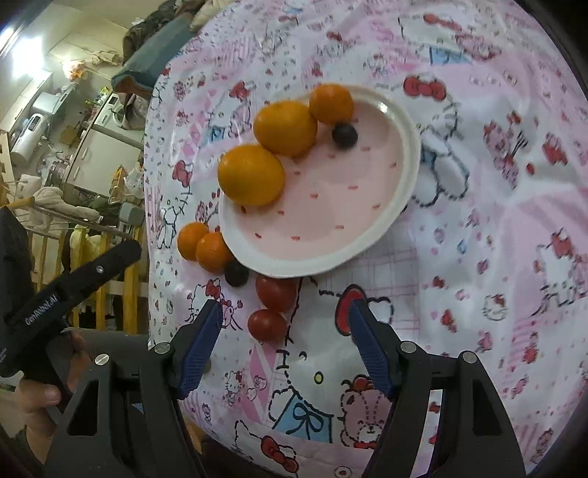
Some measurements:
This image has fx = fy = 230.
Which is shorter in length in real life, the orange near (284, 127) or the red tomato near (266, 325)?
the red tomato
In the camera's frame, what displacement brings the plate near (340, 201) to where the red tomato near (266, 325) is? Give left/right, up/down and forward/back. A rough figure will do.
left: 6 centimetres, down: 10 centimetres and back: 1 centimetre
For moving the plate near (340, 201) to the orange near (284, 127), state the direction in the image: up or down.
up
